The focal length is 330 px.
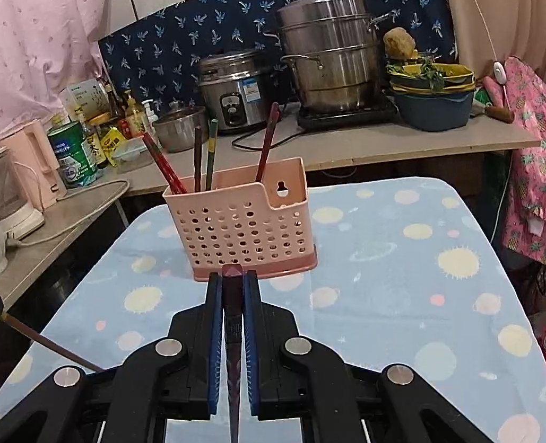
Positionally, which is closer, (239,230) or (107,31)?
(239,230)

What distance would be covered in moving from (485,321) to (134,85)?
4.803ft

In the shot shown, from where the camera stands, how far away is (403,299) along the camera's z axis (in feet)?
1.224

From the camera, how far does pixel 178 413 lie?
0.214 feet

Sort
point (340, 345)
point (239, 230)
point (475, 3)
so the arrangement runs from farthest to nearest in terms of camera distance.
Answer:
point (475, 3) > point (239, 230) > point (340, 345)

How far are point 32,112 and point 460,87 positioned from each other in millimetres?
1278

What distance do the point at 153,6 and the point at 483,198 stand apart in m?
1.448

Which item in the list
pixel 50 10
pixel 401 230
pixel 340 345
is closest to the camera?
pixel 340 345

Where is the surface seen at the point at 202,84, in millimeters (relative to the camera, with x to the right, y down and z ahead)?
(-217, -434, 962)

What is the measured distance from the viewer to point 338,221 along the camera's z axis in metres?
0.546

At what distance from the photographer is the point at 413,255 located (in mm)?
433

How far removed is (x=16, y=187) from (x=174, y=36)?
2.726 ft

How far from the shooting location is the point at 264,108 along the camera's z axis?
99.7 cm

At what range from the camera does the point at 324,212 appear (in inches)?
22.84

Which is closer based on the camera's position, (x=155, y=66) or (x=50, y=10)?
(x=50, y=10)

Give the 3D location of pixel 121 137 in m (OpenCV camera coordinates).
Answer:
(-0.550, -0.307, 1.087)

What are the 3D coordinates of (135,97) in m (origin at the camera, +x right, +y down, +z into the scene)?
(-0.610, -0.558, 1.307)

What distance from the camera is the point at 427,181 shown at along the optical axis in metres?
0.595

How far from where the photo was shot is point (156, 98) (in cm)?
131.0

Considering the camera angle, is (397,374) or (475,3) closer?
(397,374)

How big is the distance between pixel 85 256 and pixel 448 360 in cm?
85.1

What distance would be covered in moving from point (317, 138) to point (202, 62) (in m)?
0.438

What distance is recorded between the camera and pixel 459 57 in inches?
34.95
